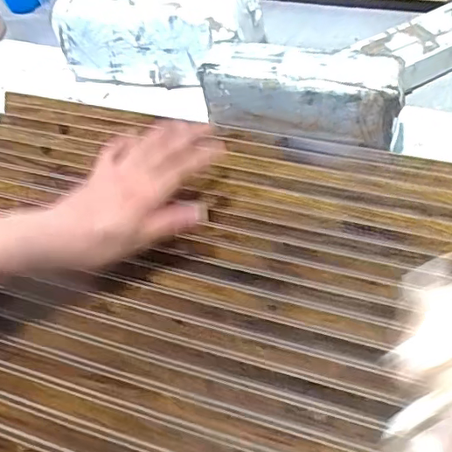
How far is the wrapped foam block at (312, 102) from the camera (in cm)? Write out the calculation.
Edges: (198, 77), (403, 101)
Actual size ≈ 21.2 cm
Size in the image = √((403 - 198)² + (101 - 77)²) = 206 px
Focal length ≈ 500 px
Depth = focal length · actual size / size in the image = 500 · 21.2 / 206 = 51.5 cm
